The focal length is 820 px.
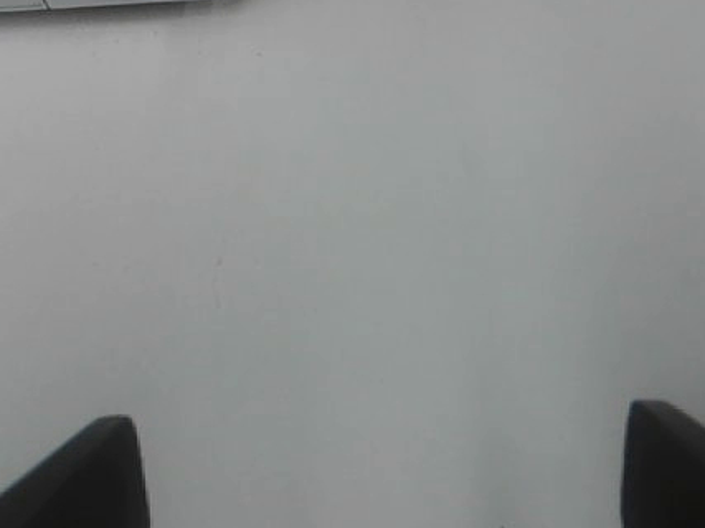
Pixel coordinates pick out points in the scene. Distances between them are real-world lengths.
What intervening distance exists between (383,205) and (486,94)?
0.282ft

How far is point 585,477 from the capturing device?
34.1 cm

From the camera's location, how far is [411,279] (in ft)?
1.263

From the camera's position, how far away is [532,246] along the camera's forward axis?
1.277 ft

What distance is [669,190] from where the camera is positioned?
0.400 meters

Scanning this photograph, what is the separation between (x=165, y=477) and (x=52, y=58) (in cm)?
24.1

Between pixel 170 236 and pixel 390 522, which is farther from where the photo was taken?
pixel 170 236

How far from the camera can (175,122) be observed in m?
0.431

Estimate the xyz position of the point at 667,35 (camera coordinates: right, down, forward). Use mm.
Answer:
(171, -124, 445)

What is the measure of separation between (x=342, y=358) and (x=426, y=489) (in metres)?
0.067

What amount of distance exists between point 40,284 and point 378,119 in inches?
7.24

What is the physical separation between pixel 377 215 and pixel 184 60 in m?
0.143

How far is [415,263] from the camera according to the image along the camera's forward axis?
388 millimetres

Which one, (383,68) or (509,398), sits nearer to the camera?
(509,398)

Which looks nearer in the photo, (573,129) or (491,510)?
(491,510)

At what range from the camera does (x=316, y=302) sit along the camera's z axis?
38.1cm

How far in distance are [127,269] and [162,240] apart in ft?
0.070

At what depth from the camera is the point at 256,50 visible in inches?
17.73

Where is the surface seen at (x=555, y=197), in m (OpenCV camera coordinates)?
(0.099, -0.033, 0.401)

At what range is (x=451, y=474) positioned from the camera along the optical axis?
34.4 cm

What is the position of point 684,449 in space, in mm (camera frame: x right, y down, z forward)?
(41, 23, 103)
